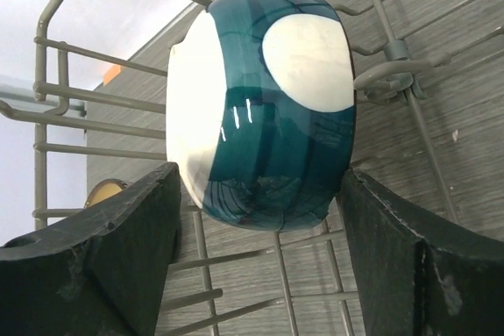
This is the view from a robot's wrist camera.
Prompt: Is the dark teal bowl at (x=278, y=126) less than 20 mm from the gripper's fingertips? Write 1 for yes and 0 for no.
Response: 0

